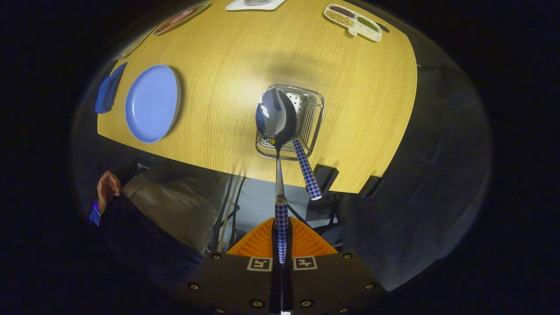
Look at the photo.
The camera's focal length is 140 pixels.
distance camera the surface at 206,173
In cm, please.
Approximately 44.9 cm.
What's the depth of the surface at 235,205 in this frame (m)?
It's 1.230 m away.
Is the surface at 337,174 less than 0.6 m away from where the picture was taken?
Yes.
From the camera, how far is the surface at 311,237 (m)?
The depth is 0.097 m.
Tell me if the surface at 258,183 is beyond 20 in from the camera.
Yes.
